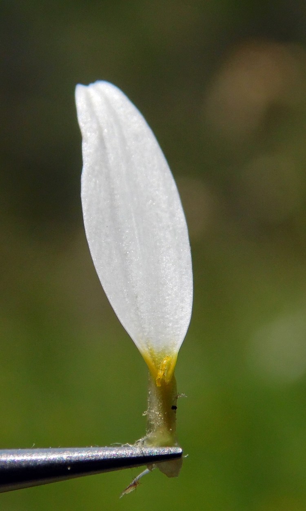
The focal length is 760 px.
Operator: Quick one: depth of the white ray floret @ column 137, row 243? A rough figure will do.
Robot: About 2 centimetres
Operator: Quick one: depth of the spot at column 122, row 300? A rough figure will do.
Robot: About 2 centimetres
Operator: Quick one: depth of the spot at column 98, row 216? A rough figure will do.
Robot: About 2 centimetres
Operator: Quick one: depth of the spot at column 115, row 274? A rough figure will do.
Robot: About 2 centimetres
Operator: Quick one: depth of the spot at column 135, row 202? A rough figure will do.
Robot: About 2 centimetres
